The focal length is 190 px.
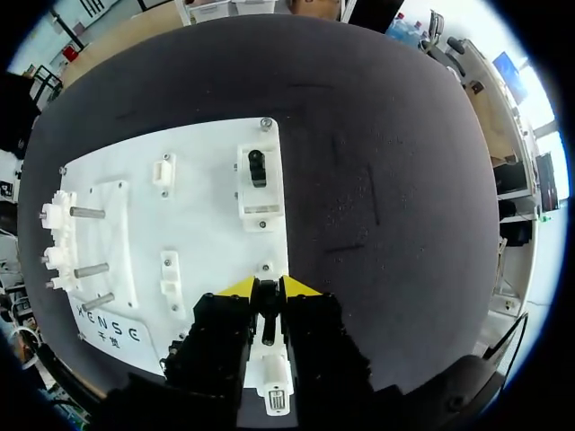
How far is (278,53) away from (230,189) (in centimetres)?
17.0

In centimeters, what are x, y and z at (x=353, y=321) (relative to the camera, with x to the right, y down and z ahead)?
(7.0, 10.3, 14.3)

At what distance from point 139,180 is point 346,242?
0.187 m

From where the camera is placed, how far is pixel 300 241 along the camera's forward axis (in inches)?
5.76

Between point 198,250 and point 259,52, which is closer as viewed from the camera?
point 198,250

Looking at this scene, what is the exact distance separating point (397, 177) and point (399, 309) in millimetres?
136

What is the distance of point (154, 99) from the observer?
15.0 cm

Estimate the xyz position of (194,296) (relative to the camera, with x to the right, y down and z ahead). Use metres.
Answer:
(-0.066, 0.070, 0.131)

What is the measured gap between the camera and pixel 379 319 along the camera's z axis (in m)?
0.145

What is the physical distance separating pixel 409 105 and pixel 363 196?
0.495 feet

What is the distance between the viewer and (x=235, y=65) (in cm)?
15.8

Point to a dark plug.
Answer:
(267, 325)

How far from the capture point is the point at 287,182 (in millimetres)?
150

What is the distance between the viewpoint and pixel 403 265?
0.151 meters

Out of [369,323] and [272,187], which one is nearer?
[272,187]

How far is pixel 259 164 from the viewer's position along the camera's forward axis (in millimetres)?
95

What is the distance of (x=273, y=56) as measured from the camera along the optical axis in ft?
0.532
